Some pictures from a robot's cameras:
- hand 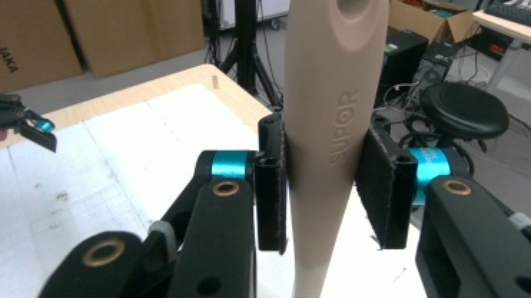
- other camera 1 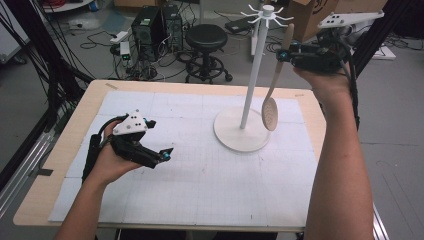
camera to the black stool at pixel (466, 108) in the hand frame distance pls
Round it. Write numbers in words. one hundred eleven centimetres
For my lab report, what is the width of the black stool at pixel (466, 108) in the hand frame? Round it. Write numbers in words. twenty-nine centimetres
